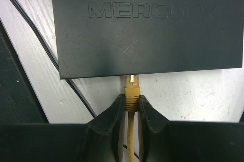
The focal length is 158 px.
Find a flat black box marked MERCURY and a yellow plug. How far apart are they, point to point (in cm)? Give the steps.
Flat black box marked MERCURY: at (148, 32), depth ≈ 12.2 cm
Yellow plug: at (131, 93), depth ≈ 13.4 cm
Difference across the image ≈ 5.1 cm
Depth difference = 13.4 − 12.2 = 1.2 cm
Total distance = √(difference across the image² + depth difference²) = √(5.1² + 1.2²) = 5.2 cm
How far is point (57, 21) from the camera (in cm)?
11.0
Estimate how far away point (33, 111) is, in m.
0.137
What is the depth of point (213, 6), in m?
0.130
